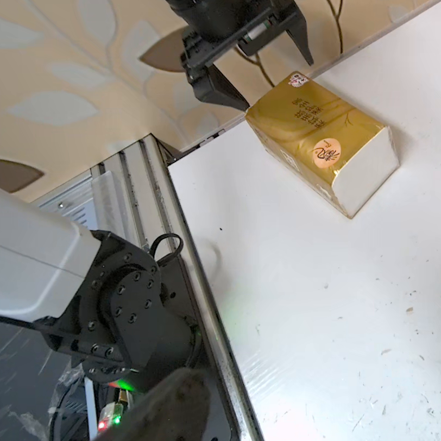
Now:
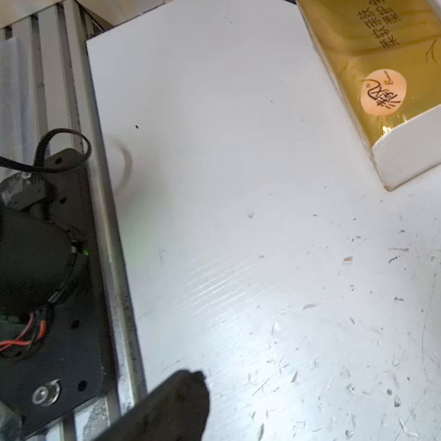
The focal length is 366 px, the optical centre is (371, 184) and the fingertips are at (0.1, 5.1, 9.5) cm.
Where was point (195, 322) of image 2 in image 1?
[295, 378]
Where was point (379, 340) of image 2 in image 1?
out of view
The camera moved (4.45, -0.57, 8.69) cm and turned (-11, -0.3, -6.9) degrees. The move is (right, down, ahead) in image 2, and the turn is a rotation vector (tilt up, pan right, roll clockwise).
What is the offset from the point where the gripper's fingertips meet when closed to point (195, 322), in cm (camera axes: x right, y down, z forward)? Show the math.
Same point in image 1: (295, 378)
Lens distortion: small
With the camera's turn undone = (295, 378) rotated by (11, 0.3, 6.9) degrees = (286, 286)
Disparity in x = 286 - 195 = 91 px
Pixels from centre = 286 - 371 = -85 px
Depth = (focal length * move right - pixels from centre * move ahead) / disparity = (366 * 4.45 - (-85) * 8.69) / 91 = (1628.7 - (-738.65)) / 91 = 2367.35 / 91 = 26.0 cm
Right of the camera ≈ -12.6 cm
Down from the camera ≈ 9.2 cm
From the fingertips = (right, down, depth) - fingertips = (-12.6, 9.2, 26.0) - (0.1, 5.1, 9.5) = (-12.7, 4.1, 16.5) cm
Would closing now pinch that exact spot? no
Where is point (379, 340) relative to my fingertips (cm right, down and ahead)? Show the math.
Same point in image 1: out of view, so can't triangulate
Estimated depth ≈ 24.0 cm
Right of the camera ≈ 0.6 cm
Down from the camera ≈ 9.6 cm
From the fingertips = (right, down, depth) - fingertips = (0.6, 9.6, 24.0) - (0.1, 5.1, 9.5) = (0.5, 4.5, 14.5) cm
Would closing now pinch that exact spot? no
